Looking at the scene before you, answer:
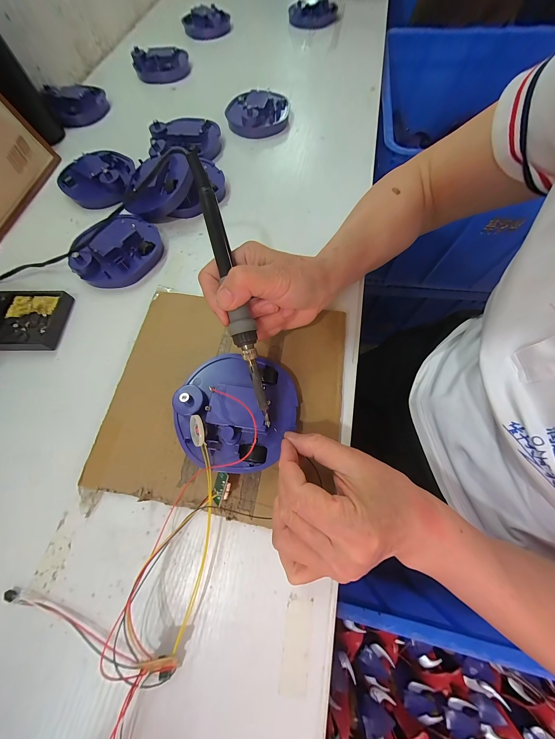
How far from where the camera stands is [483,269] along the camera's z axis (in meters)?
0.650

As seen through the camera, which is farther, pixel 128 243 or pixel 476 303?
pixel 476 303

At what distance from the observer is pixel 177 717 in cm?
16.8

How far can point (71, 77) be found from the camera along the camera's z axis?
48.2 centimetres

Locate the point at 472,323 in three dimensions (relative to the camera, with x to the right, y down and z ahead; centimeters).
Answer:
(26.6, -6.2, 33.1)

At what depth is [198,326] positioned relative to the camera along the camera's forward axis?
27.1cm

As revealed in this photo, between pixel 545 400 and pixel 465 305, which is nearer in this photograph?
pixel 545 400

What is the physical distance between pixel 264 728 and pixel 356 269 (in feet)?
1.184

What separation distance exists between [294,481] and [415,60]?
3.462 ft

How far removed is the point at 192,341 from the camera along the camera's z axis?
26.7cm

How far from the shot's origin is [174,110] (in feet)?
1.814

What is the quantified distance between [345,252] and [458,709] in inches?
26.62

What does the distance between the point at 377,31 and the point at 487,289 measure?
0.727 metres

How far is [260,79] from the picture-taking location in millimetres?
750

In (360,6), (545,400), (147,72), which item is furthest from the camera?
(360,6)

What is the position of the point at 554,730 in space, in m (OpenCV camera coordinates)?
(0.412, 0.538, 0.360)

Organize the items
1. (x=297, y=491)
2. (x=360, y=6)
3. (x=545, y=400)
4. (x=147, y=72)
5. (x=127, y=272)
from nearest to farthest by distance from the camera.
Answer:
(x=297, y=491)
(x=545, y=400)
(x=127, y=272)
(x=147, y=72)
(x=360, y=6)

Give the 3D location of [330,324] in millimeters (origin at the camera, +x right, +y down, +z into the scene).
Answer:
(58, -50, 267)

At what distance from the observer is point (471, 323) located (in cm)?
33.1

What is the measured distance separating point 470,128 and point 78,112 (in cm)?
59.6

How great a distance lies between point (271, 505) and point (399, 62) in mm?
1045

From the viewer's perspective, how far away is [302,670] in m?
0.175

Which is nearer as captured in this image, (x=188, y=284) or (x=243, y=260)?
(x=243, y=260)
